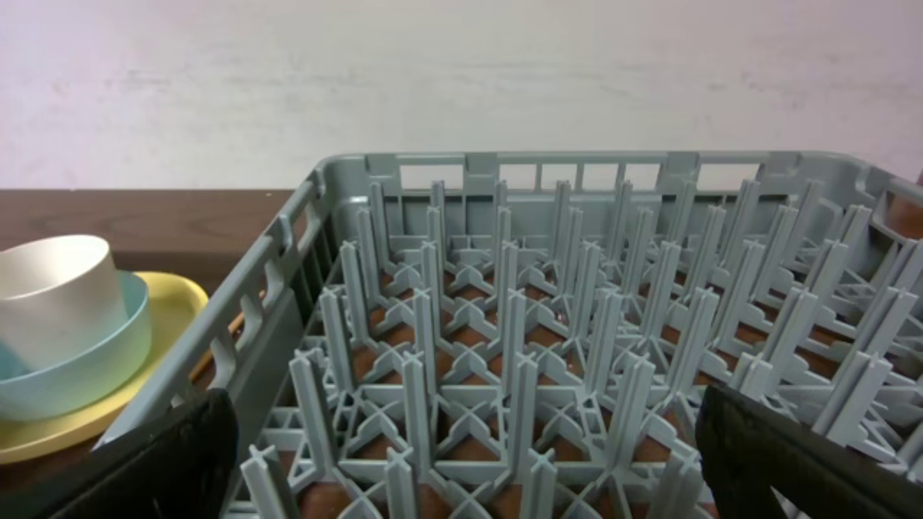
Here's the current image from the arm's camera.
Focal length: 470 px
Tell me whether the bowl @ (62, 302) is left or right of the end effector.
The bowl @ (62, 302)? left.
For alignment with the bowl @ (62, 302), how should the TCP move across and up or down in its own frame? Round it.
The gripper should go 9 in to the left and 3 in down.
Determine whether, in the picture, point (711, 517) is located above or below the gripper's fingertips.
In the picture, point (711, 517) is below the gripper's fingertips.
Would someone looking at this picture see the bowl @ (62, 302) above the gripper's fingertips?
Yes.
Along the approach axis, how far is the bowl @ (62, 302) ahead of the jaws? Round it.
7 in from the fingertips.
